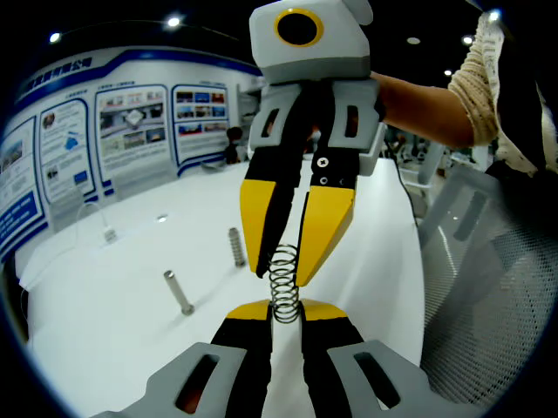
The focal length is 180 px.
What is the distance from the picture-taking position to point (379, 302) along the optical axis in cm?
16.9

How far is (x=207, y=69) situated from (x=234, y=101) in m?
0.724

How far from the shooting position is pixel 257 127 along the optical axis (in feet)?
0.350

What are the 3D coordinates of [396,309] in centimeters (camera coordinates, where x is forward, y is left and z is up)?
(15.5, -12.6, -10.6)

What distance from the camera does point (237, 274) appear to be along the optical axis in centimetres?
23.6

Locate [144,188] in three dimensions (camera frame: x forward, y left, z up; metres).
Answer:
(0.831, 0.776, 0.141)

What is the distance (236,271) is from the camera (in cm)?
24.2

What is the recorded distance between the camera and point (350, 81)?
9.0 cm

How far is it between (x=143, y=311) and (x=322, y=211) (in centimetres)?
24.2

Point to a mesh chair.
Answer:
(489, 287)

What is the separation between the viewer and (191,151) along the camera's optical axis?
210.2 cm

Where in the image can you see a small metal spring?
(282, 284)

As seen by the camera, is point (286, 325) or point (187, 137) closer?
point (286, 325)

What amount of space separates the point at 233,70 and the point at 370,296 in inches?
127.75

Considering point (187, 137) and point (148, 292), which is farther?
point (187, 137)

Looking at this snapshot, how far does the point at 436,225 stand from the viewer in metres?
0.266

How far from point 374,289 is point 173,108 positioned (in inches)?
98.18

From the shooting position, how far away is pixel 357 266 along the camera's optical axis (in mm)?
234

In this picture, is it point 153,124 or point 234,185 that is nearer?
point 234,185

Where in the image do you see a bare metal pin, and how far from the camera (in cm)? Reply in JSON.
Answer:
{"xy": [177, 292], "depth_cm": 15.5}
